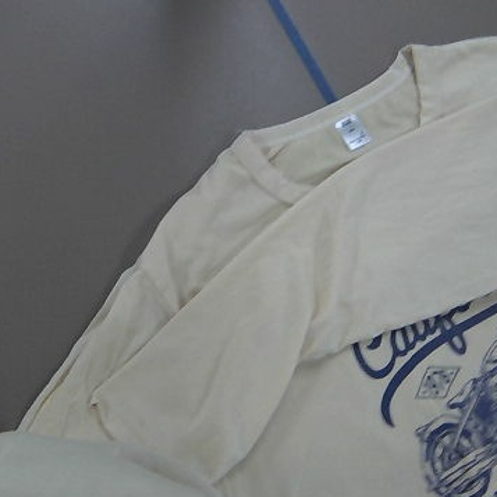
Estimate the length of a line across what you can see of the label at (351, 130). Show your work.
Physical size ≈ 2.8 cm
Opposite edges: (343, 117), (362, 146)
Apparent size = √((362 - 343)² + (146 - 117)²) = 35 px
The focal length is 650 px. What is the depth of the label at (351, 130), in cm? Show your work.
Distance = focal length × physical size / apparent size = 650 × 2.8 / 35 = 52.0 cm
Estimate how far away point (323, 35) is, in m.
0.536
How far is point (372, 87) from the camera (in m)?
0.524
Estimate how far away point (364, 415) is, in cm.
43.9
